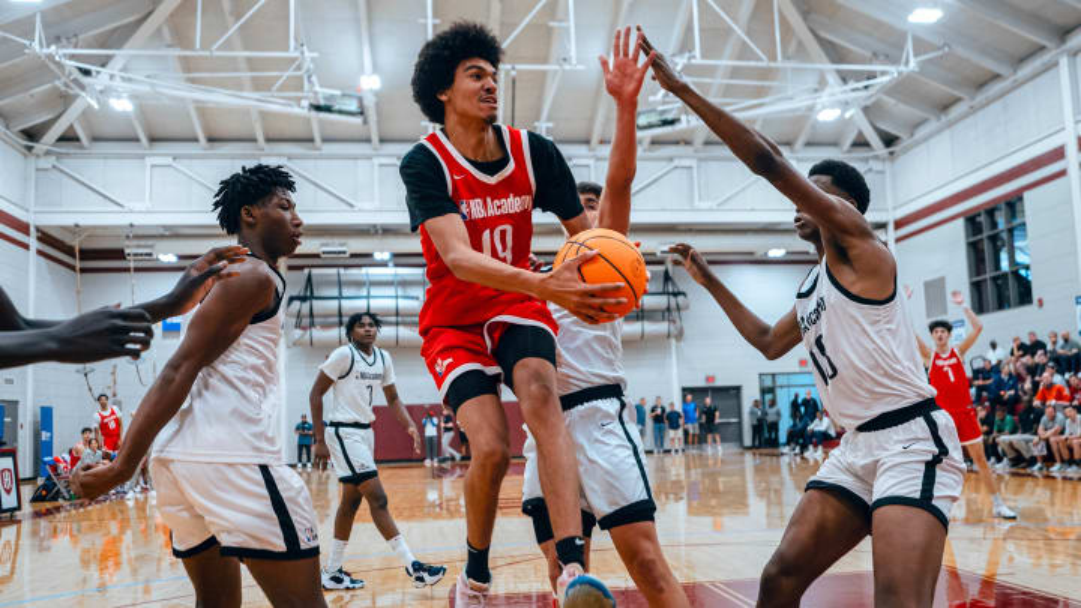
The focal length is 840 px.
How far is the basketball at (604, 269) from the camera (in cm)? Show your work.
Endpoints: (567, 239), (638, 307)
Actual size ≈ 32.5 cm
Size in the image = √((638 − 567)² + (307 − 239)²) = 98 px
Depth = focal length × actual size / size in the image = 840 × 32.5 / 98 = 278.6 cm
